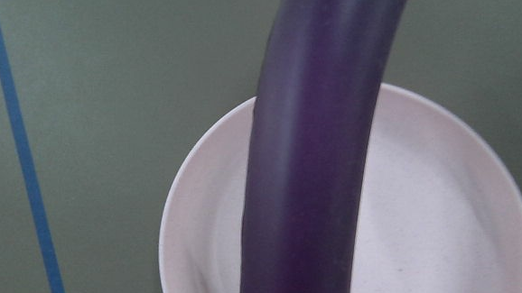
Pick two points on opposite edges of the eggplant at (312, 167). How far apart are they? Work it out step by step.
Real size ~ 3.5 cm
Endpoints: (249, 156), (362, 177)
Apparent size = sqrt((362 - 249)**2 + (177 - 156)**2) = 115 px
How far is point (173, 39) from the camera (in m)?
0.28
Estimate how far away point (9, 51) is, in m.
0.30
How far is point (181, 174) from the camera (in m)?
0.25
